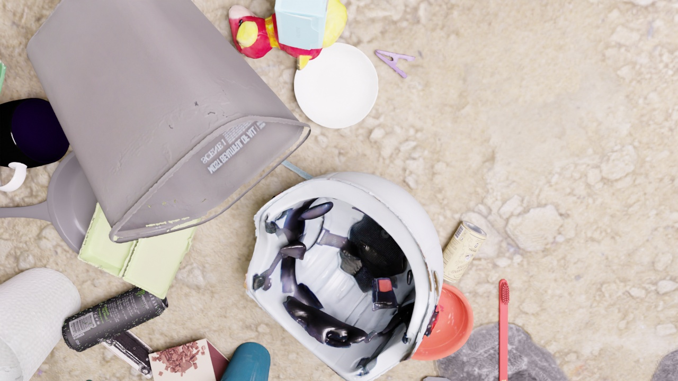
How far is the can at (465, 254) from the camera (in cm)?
67.0
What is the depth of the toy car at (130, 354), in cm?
74.7
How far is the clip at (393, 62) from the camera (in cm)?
60.6
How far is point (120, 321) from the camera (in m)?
0.670
